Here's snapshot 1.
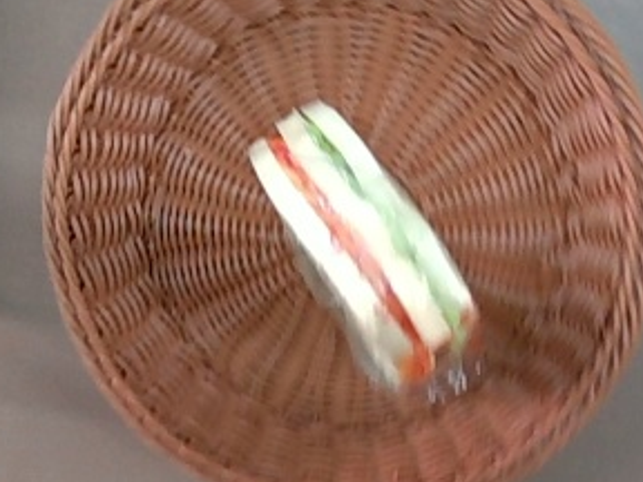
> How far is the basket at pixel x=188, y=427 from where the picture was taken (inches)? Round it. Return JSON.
{"result_in": 18}
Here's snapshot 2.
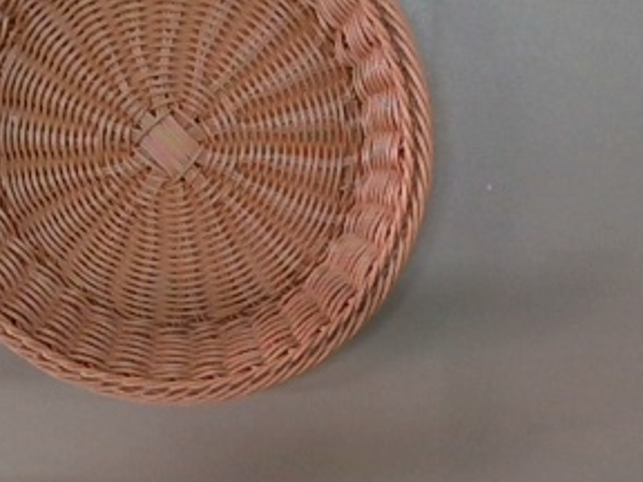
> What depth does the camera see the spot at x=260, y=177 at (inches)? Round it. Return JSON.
{"result_in": 21}
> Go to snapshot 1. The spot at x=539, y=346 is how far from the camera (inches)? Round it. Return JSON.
{"result_in": 17}
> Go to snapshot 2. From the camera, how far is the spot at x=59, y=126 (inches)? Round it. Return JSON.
{"result_in": 21}
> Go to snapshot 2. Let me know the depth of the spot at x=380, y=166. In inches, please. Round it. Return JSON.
{"result_in": 20}
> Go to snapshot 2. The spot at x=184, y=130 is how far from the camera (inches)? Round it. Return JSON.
{"result_in": 21}
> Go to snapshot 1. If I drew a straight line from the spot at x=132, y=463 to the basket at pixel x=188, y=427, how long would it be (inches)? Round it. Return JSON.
{"result_in": 3}
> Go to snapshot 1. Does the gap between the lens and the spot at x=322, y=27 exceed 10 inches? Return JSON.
{"result": true}
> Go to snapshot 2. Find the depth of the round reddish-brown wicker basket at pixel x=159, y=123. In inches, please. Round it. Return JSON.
{"result_in": 21}
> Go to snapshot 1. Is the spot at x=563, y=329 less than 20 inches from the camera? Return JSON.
{"result": true}
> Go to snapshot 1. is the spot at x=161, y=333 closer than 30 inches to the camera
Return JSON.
{"result": true}
